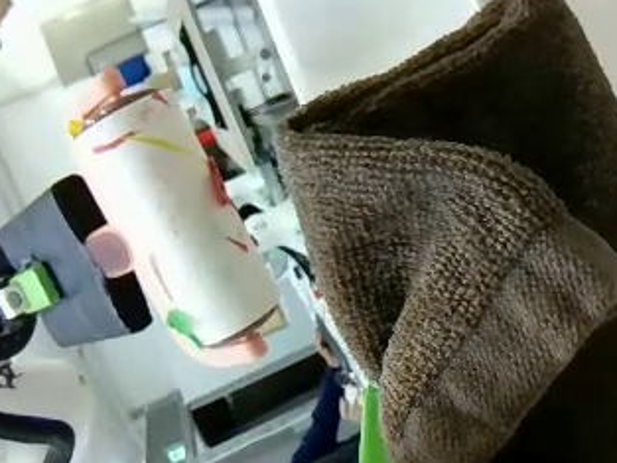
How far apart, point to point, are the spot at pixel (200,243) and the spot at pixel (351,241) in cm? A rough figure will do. They're about 17 centimeters apart.
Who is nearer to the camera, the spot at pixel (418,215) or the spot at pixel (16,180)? The closer one is the spot at pixel (418,215).
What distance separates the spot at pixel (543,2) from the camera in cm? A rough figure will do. About 13 centimeters.
